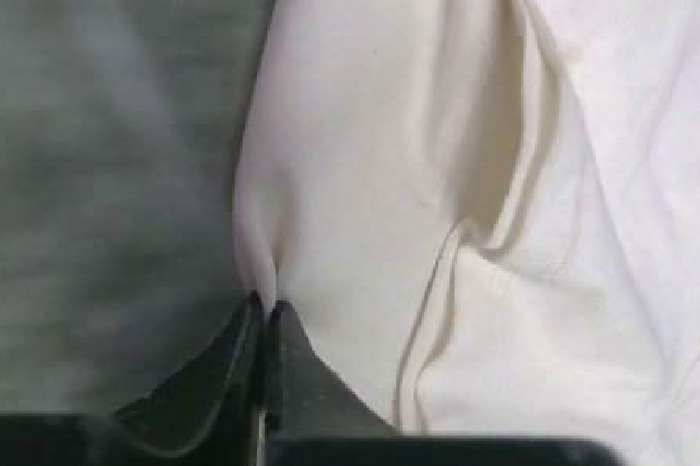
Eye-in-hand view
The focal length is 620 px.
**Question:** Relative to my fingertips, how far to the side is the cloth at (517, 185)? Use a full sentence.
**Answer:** The left/right gap between the gripper fingers and the cloth at (517, 185) measures 0.067m right.

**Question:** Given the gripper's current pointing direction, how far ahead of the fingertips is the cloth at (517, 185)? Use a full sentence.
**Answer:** The along-axis distance from the fingertips to the cloth at (517, 185) works out to 0.038m.

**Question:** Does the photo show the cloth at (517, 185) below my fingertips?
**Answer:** No.

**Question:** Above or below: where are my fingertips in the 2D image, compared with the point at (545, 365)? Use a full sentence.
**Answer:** The fingertips appear above the point at (545, 365) in the 2D image.

